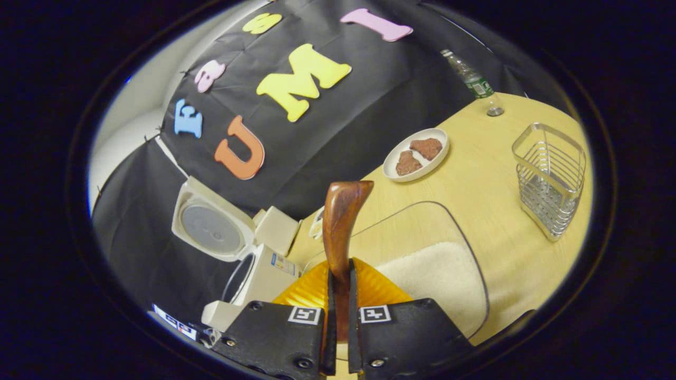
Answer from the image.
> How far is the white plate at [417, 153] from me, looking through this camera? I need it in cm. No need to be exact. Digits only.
45
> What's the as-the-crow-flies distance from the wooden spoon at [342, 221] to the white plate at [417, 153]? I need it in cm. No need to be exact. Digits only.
45
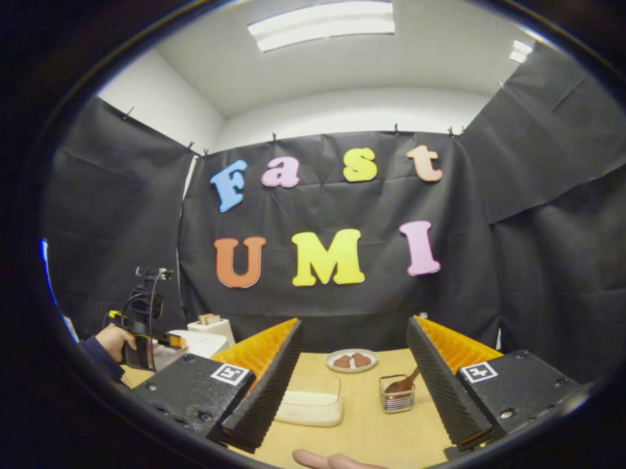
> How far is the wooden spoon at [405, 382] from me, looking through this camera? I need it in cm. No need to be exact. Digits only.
32
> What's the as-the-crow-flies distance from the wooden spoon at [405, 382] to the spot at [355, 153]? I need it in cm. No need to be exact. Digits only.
120
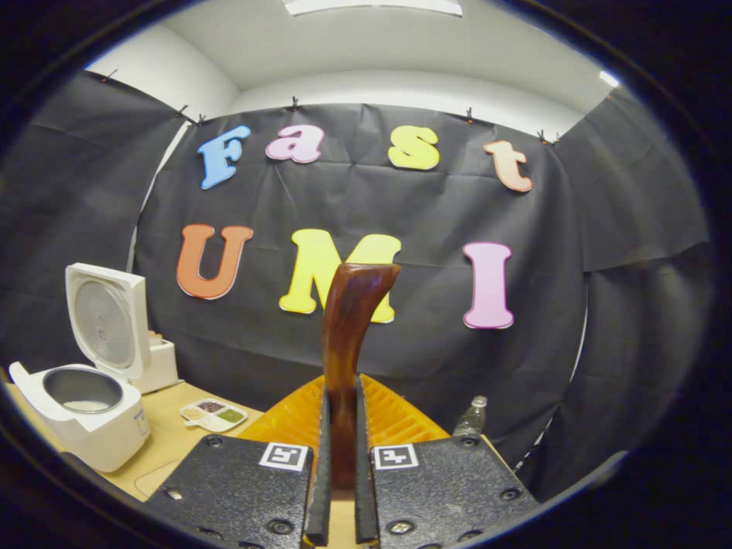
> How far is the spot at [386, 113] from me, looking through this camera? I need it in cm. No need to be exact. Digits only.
81
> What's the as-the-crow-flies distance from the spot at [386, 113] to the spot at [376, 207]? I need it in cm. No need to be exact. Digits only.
51
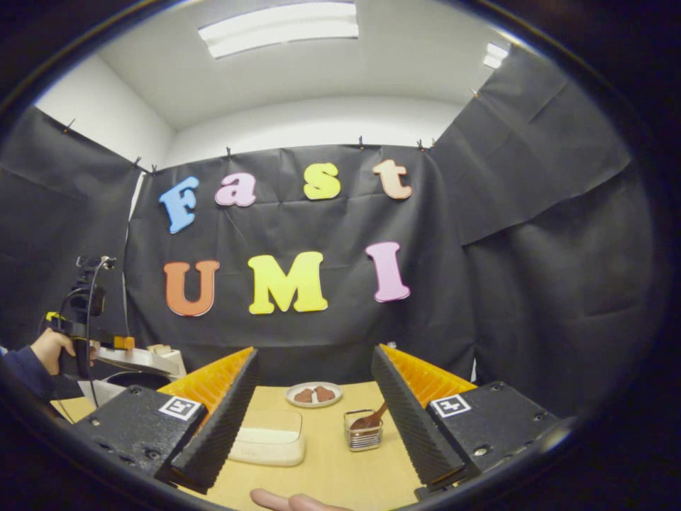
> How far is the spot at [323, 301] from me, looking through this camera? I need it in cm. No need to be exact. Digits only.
95
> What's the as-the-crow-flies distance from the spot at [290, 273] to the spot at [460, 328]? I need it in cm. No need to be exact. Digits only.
86
